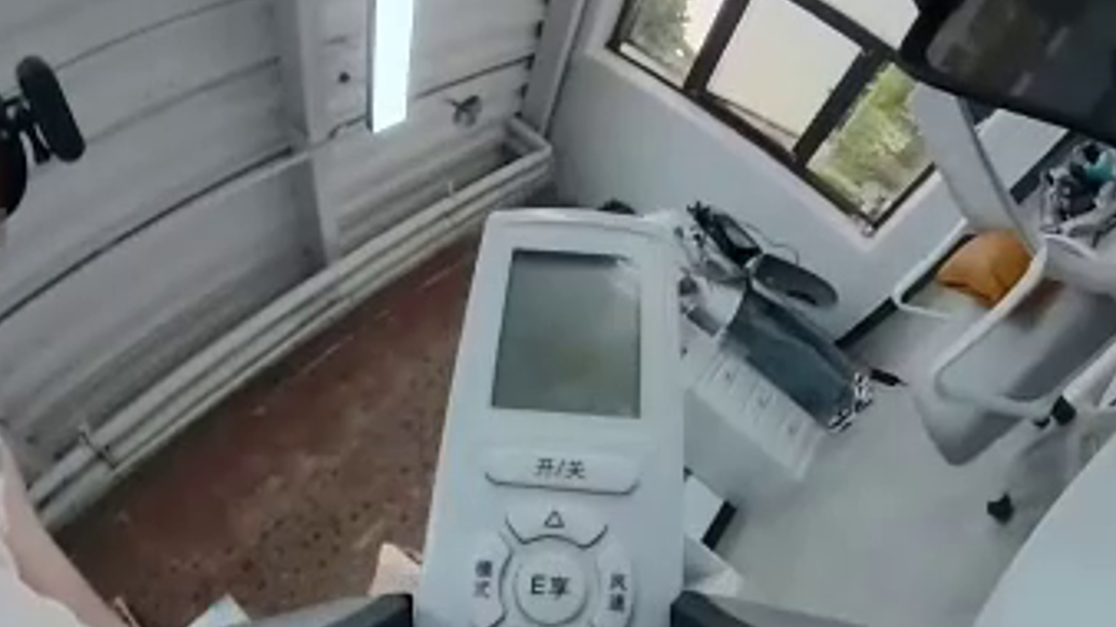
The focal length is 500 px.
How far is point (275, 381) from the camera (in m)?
2.52
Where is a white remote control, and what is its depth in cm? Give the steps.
Location: (556, 546)
Opposite edges: (425, 541), (682, 566)
Apparent size = sqrt((682 - 425)^2 + (566 - 541)^2) = 258 px
True size: about 5.1 cm
Distance from the camera = focal length * true size / apparent size = 500 * 5.1 / 258 = 9.9 cm
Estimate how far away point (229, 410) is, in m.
2.37
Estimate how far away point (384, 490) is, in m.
2.42
